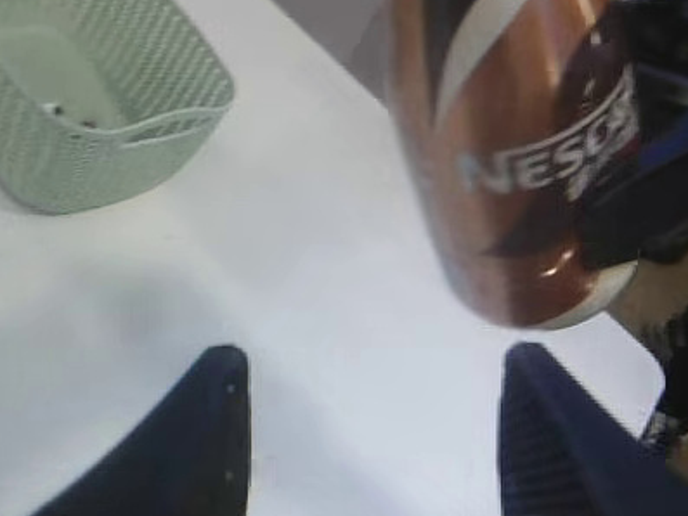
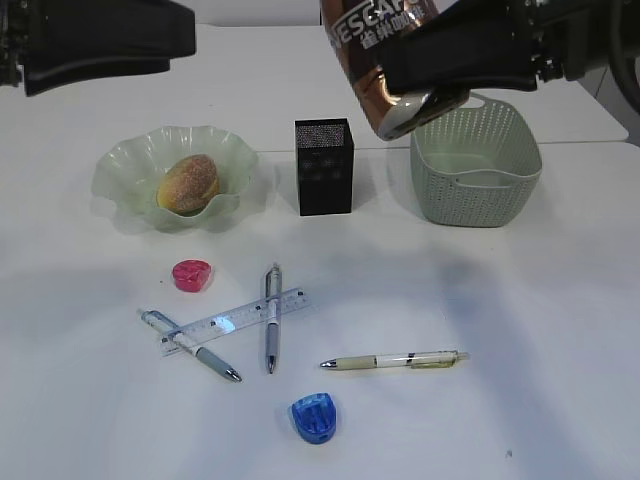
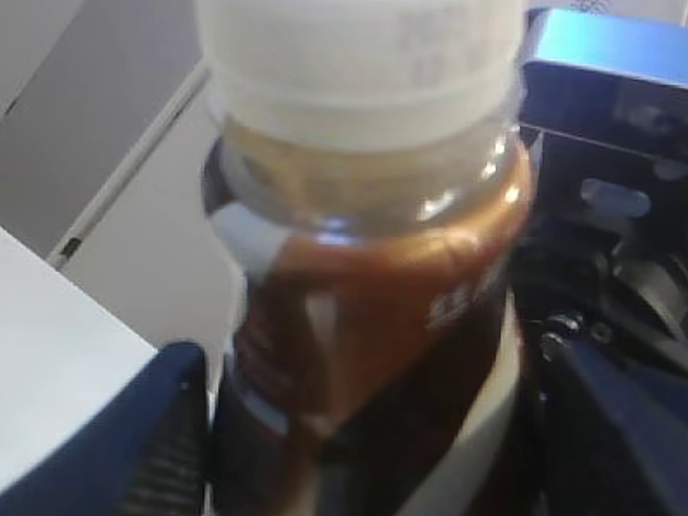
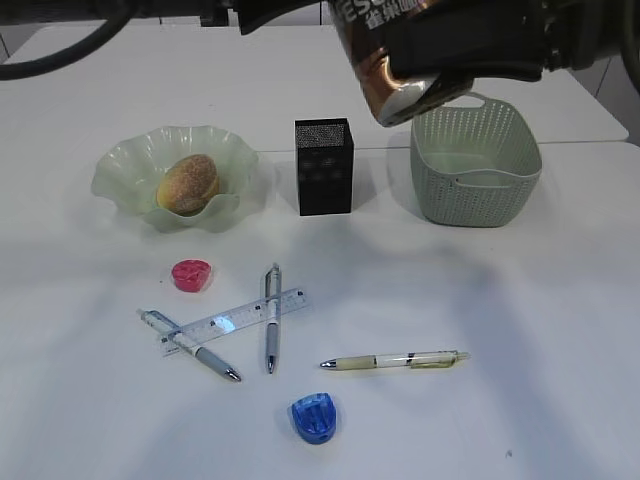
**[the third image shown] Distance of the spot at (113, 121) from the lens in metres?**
~1.643 metres.

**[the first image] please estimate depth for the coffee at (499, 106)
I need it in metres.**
~0.165 metres.

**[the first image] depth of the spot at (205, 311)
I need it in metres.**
~0.581 metres.

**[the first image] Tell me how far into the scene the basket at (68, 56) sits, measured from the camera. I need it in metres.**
~0.665 metres.

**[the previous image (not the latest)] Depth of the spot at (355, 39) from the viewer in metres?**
~0.076 metres.

